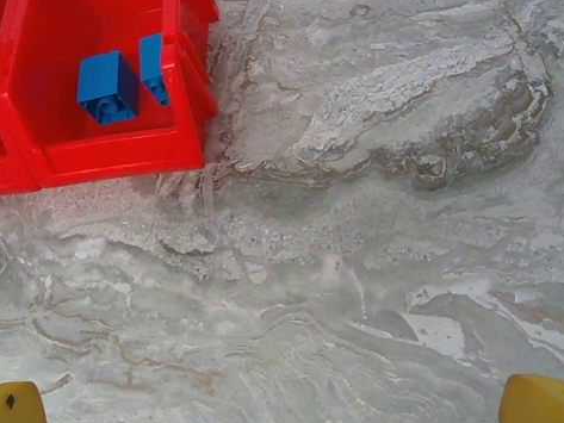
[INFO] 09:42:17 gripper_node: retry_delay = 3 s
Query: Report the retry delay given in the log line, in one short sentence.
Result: The retry delay is 3 s.
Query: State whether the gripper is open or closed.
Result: Open, fingers wide apart
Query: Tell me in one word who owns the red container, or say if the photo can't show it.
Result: Unknown
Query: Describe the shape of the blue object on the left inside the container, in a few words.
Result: Roughly cube-shaped
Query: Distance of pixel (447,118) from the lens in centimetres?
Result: Around 30.0 centimetres.
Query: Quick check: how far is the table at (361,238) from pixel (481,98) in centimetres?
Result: Around 11.9 centimetres.
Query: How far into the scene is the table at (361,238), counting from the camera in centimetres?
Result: Around 28.3 centimetres.
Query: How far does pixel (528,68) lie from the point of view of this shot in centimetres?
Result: Around 30.1 centimetres.
